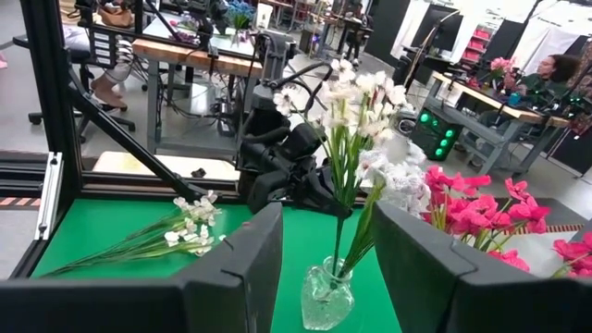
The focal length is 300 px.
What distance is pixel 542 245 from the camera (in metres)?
2.575

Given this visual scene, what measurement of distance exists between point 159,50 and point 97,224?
139.5cm

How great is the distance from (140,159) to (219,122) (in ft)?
6.978

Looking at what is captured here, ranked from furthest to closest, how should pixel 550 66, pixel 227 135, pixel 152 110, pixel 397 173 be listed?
pixel 550 66 → pixel 227 135 → pixel 152 110 → pixel 397 173

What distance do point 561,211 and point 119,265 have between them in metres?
4.255

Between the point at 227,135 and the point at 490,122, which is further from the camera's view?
the point at 490,122

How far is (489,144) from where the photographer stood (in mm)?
3372

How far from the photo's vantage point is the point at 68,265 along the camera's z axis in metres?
0.478

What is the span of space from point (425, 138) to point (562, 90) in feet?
4.470

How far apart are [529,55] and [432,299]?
456.4 centimetres

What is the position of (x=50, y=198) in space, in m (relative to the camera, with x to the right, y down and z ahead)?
(-0.442, 0.061, 0.534)

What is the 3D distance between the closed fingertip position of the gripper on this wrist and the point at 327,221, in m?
0.644

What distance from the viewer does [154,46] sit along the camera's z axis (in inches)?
66.33

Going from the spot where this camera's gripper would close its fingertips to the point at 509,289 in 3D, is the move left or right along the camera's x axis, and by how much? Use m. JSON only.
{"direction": "right", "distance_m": 0.022}

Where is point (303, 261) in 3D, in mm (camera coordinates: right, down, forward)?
(17, 198, 611)

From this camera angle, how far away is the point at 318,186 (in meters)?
0.427

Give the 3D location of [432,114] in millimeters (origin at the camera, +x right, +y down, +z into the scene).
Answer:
(1663, -611, 3625)

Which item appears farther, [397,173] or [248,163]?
[248,163]

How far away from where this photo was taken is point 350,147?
371 mm

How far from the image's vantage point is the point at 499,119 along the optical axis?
3.179m

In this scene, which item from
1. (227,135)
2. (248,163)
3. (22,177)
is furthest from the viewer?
(227,135)

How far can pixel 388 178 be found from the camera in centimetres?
33.7

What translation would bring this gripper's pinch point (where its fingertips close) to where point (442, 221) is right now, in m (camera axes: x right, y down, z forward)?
(0.167, 0.051, 0.251)

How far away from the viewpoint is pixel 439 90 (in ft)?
12.489

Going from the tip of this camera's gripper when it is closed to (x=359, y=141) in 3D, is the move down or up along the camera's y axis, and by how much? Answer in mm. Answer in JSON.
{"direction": "up", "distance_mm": 47}

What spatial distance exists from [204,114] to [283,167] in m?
2.487

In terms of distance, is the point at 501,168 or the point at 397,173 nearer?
the point at 397,173
